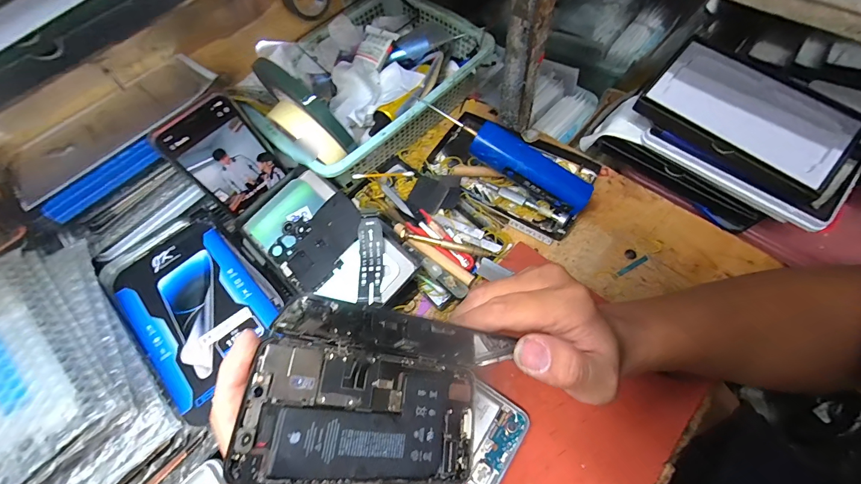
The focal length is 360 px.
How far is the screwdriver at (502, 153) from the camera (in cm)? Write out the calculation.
Edge pixels: (429, 107), (589, 200)
Physical size across the line of sight ~ 19.4 cm
Apparent size = sqrt((589 - 429)**2 + (200 - 107)**2) = 185 px
Distance = focal length * physical size / apparent size = 360 * 19.4 / 185 = 37.8 cm
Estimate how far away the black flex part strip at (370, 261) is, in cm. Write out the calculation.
Edge pixels: (372, 216), (370, 305)
Physical size across the line of sight ~ 8.5 cm
Apparent size = sqrt((372 - 370)**2 + (305 - 216)**2) = 89 px
Distance = focal length * physical size / apparent size = 360 * 8.5 / 89 = 34.4 cm
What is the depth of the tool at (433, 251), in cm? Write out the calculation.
Edge pixels: (394, 225), (472, 281)
Physical size across the line of sight ~ 9.7 cm
Apparent size = sqrt((472 - 394)**2 + (281 - 225)**2) = 96 px
Distance = focal length * physical size / apparent size = 360 * 9.7 / 96 = 36.4 cm
